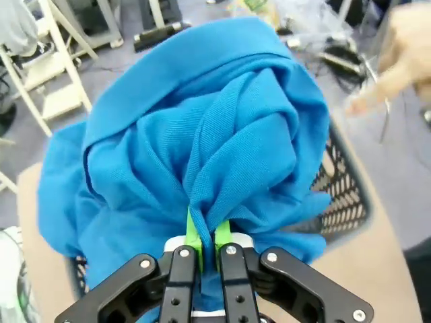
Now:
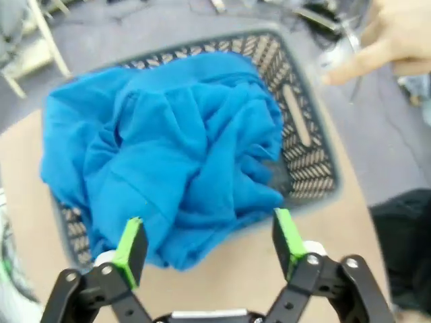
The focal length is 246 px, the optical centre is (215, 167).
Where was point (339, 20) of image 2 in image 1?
[360, 61]
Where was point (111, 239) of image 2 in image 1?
hidden
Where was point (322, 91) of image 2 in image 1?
[350, 135]
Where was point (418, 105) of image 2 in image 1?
out of view
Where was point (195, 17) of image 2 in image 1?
hidden
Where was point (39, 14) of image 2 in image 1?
[67, 56]
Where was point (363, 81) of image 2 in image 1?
[390, 121]
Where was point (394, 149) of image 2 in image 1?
[425, 188]
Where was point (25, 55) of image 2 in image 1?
[54, 97]
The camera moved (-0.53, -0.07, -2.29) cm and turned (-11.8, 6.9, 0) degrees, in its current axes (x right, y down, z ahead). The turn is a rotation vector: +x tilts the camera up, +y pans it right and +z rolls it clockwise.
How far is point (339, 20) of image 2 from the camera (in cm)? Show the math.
Match in image 1: (360, 61)
Lens distortion: too large to triangulate
Depth by eye: about 123.8 cm
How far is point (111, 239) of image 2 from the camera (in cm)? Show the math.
Match in image 1: hidden, so can't triangulate
Depth by eye: about 20.8 cm
